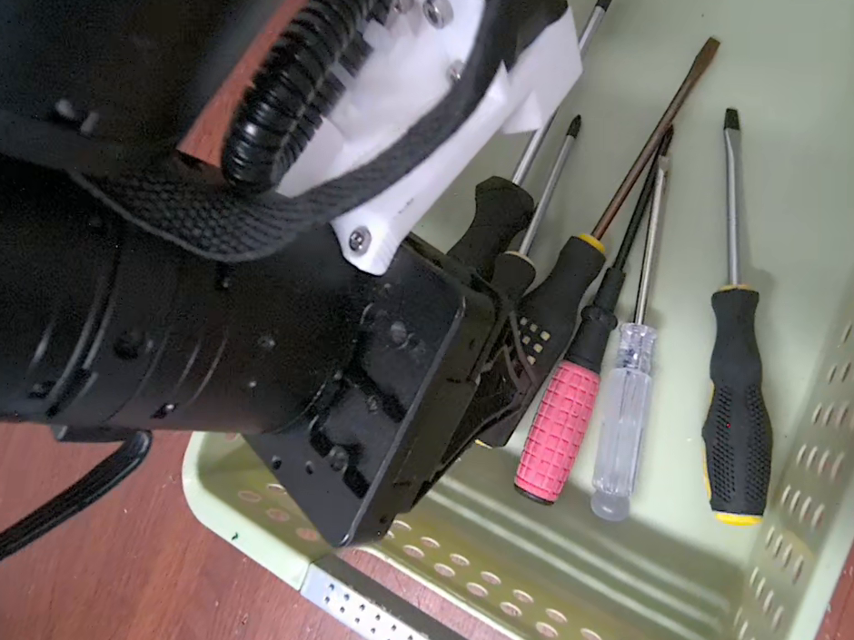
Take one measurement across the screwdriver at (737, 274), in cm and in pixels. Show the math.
Real size: about 15.7 cm
Edges: (737, 112), (737, 525)
Size in the image = 525 - 112 = 413 px
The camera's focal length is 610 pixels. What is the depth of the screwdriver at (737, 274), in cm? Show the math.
Depth = focal length * real size / size in the image = 610 * 15.7 / 413 = 23.2 cm
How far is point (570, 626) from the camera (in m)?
0.234
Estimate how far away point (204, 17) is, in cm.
7.3
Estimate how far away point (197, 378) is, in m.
0.121
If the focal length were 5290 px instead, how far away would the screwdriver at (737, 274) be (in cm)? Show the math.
Depth = focal length * real size / size in the image = 5290 * 15.7 / 413 = 201.1 cm
